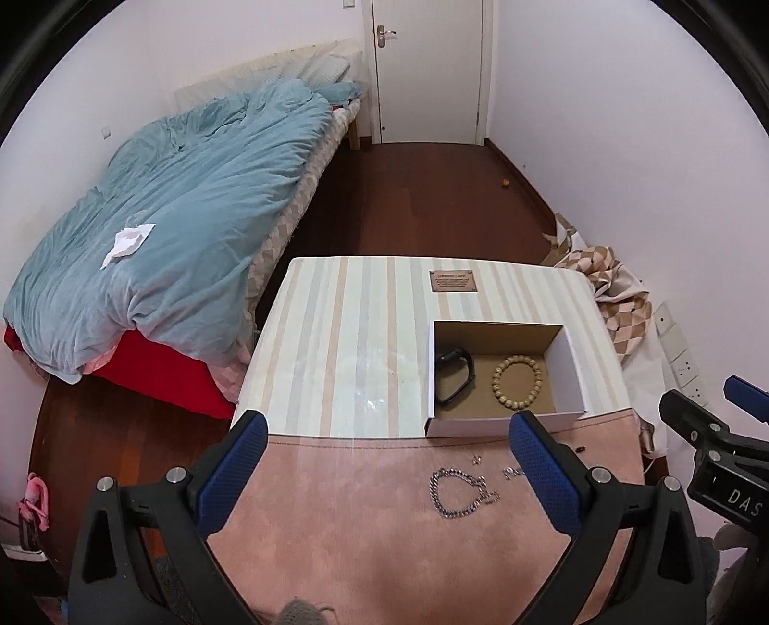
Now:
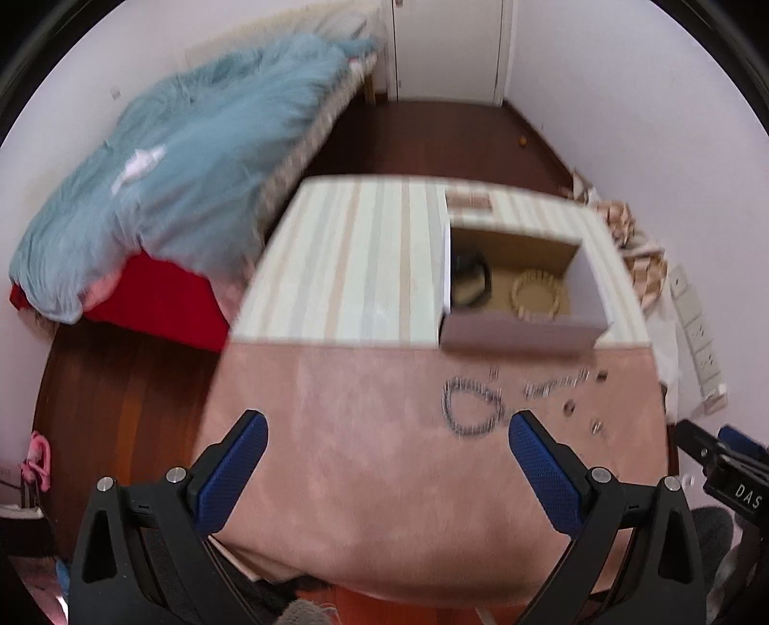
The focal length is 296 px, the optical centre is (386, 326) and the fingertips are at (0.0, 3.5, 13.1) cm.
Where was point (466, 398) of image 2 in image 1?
[452, 483]
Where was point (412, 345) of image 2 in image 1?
[401, 438]
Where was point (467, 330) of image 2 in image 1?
[451, 429]
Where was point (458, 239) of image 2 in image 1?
[443, 331]
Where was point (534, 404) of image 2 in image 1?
[514, 482]
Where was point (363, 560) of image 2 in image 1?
[367, 620]
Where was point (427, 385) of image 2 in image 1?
[417, 474]
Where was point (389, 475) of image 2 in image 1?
[385, 552]
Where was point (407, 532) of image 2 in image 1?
[404, 598]
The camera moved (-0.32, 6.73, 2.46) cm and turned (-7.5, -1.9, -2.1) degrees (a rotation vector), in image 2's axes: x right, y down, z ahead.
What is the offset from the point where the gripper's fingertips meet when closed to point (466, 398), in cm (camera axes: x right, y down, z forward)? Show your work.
In image 1: (452, 483)
Lens distortion: too large to triangulate
Estimated depth ≈ 28.5 cm
Right of the camera ≈ 8.1 cm
Down from the camera ≈ 7.3 cm
From the fingertips = (right, down, depth) - fingertips = (8.1, 7.3, 28.5) - (0.0, 3.5, 13.1) = (8.1, 3.8, 15.4) cm
Between the fingers? no
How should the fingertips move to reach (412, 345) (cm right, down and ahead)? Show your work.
In image 1: (401, 438)
Lens distortion: too large to triangulate
Estimated depth ≈ 31.6 cm
Right of the camera = (x - centre x) * depth / focal length = (412 - 386) * 31.6 / 296 = 2.8 cm
Down from the camera = (y - centre y) * depth / focal length = (345 - 326) * 31.6 / 296 = 2.0 cm
From the fingertips = (right, down, depth) - fingertips = (2.8, 2.0, 31.6) - (0.0, 3.5, 13.1) = (2.8, -1.5, 18.5) cm
Between the fingers? no
